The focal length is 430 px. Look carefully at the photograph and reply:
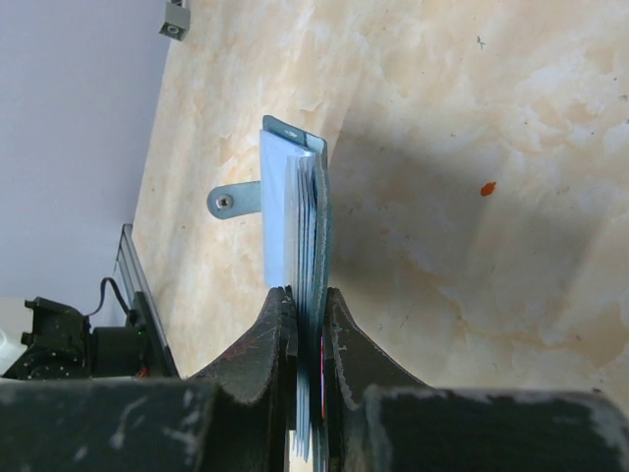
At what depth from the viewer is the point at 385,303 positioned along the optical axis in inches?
8.39

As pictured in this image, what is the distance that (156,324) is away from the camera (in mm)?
543

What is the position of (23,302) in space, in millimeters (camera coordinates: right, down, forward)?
(-315, 72, 460)

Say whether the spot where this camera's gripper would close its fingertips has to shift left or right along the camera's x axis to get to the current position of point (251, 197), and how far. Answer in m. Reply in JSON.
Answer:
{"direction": "left", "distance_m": 0.031}

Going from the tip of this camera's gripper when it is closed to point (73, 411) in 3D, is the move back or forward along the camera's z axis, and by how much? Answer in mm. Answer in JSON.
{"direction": "back", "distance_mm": 116}

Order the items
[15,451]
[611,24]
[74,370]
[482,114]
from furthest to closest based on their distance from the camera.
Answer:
1. [74,370]
2. [482,114]
3. [611,24]
4. [15,451]

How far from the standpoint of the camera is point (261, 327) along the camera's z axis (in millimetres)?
103

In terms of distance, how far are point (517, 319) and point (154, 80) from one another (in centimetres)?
69.8

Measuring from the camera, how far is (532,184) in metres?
0.156

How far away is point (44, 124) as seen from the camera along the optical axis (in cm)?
65.5

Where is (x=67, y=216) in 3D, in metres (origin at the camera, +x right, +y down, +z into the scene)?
(-0.423, -0.033, 0.731)

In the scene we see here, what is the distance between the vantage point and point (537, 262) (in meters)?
0.151

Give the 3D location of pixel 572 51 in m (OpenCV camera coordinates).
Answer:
(0.092, -0.065, 0.148)

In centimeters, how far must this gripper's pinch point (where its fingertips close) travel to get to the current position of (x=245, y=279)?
20.8

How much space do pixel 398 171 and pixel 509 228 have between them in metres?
0.069

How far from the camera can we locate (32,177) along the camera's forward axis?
679 mm

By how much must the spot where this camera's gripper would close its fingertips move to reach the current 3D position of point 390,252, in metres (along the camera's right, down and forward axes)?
(0.039, -0.013, 0.064)

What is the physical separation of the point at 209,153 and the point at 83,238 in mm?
443

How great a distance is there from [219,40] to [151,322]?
352mm

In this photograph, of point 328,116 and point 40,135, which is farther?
point 40,135

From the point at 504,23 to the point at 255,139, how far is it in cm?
22.7

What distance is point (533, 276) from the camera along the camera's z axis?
0.152m

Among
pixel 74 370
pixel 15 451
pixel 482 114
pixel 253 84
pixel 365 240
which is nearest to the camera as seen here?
pixel 15 451

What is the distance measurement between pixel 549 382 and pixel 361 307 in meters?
0.102

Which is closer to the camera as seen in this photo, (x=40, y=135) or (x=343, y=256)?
(x=343, y=256)

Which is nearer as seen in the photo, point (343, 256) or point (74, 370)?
point (343, 256)

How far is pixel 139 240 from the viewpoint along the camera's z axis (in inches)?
27.02
